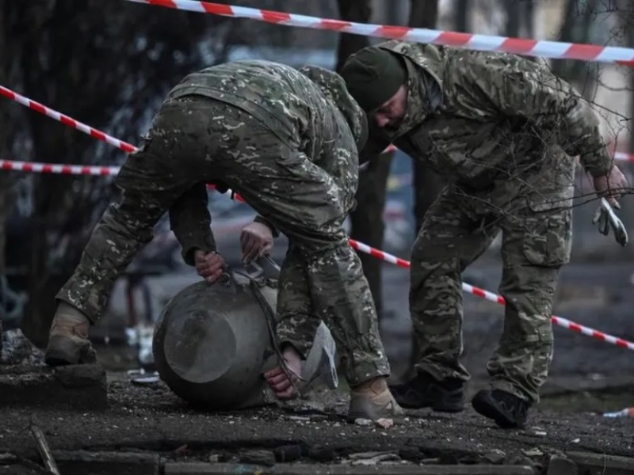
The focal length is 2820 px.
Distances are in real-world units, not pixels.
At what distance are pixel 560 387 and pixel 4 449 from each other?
10.2m

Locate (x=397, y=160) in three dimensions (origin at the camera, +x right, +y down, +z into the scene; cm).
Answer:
(156, -150, 5485)

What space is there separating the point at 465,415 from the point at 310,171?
148 inches

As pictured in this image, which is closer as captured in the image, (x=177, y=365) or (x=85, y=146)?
(x=177, y=365)

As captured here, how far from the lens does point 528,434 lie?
39.6 feet

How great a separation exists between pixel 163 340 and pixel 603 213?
208 cm

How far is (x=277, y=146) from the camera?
1091 cm

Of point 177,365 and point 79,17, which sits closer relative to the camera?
point 177,365

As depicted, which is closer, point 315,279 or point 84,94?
point 315,279

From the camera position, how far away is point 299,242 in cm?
1133

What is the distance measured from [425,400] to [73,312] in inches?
88.1

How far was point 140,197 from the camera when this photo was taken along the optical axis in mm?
11490

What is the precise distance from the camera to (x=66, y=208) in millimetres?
22791

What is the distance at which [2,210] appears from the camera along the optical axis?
71.8 ft

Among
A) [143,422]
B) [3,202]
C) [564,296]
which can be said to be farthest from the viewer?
[564,296]

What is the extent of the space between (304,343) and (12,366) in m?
1.39

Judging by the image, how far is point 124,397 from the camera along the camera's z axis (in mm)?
12763

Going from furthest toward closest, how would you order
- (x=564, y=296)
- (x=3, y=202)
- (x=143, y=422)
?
(x=564, y=296) > (x=3, y=202) > (x=143, y=422)

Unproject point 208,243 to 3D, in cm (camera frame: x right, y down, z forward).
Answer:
(-46, 3, 1194)

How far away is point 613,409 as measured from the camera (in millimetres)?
17631

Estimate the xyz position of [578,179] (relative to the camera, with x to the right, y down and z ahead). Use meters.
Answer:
(1.39, -0.31, 15.00)

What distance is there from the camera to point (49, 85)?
23.3 m

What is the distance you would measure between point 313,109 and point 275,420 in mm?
1342
